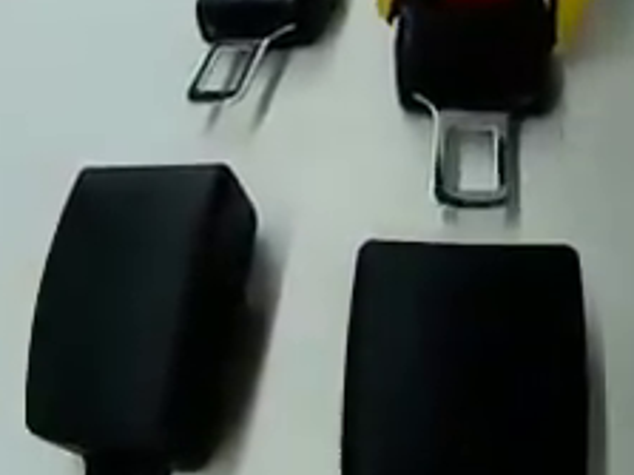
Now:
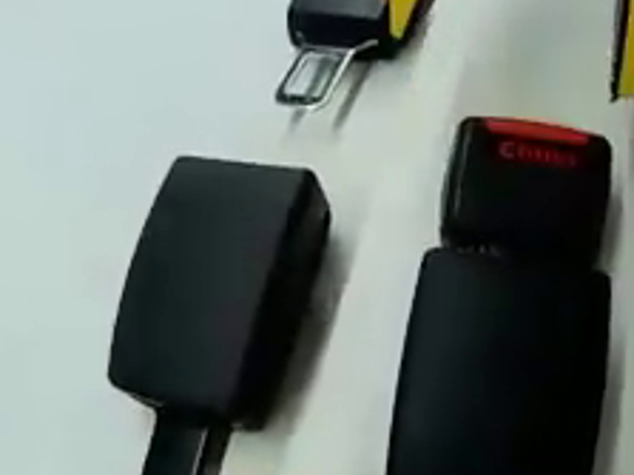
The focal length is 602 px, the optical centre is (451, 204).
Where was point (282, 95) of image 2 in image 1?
[196, 92]
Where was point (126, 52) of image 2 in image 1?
[35, 73]
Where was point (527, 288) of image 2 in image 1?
[481, 268]
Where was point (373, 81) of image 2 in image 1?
[293, 68]
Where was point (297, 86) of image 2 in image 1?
[211, 82]
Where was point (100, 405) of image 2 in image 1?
[30, 454]
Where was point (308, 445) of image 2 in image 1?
out of view
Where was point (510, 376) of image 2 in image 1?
[473, 373]
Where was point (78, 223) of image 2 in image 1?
out of view
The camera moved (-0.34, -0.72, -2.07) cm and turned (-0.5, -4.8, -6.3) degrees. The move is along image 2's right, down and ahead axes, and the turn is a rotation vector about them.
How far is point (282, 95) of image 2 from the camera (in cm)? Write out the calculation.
In image 1: (196, 92)
Lens distortion: too large to triangulate
Depth ≈ 22.2 cm
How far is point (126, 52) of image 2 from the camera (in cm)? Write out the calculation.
In image 1: (35, 73)
Lens distortion: too large to triangulate
Depth ≈ 25.6 cm
